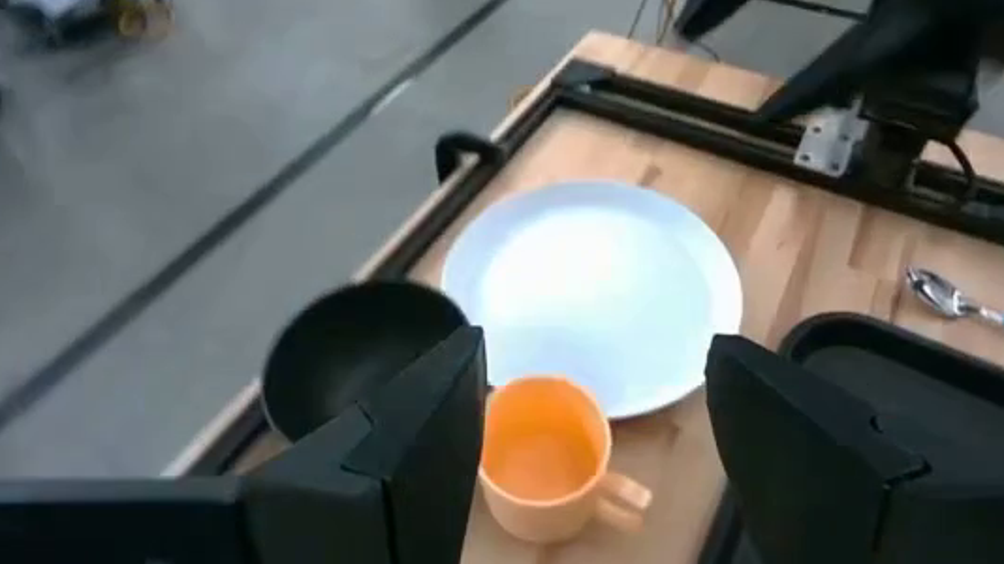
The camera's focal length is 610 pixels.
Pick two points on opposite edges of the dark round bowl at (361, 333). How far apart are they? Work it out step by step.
Actual size ≈ 13.8 cm
Edges: (263, 403), (425, 287)
Size in the image = √((425 - 263)² + (403 - 287)²) = 199 px
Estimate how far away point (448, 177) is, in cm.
67.7
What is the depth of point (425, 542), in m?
0.070
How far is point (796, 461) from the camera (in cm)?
7.5
